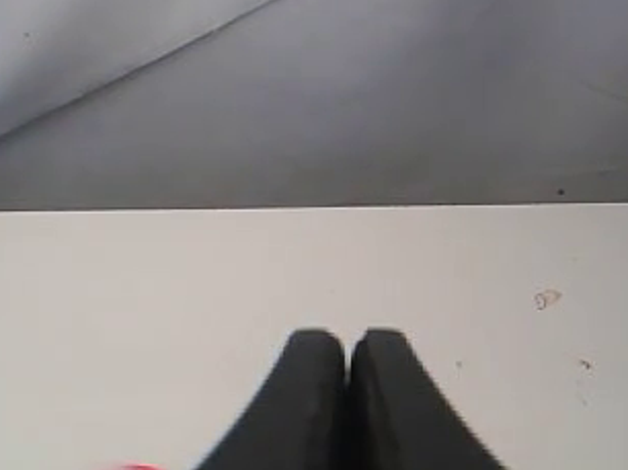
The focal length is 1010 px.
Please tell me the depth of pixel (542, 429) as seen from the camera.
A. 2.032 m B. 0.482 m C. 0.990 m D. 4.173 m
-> B
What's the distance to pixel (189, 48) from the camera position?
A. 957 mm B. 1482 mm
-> A
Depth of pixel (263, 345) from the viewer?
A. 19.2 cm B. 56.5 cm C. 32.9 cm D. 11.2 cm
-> B
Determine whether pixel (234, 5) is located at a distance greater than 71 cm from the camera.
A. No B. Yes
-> B
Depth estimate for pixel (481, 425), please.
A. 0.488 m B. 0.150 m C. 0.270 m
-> A
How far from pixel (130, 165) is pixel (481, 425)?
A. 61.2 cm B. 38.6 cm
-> A
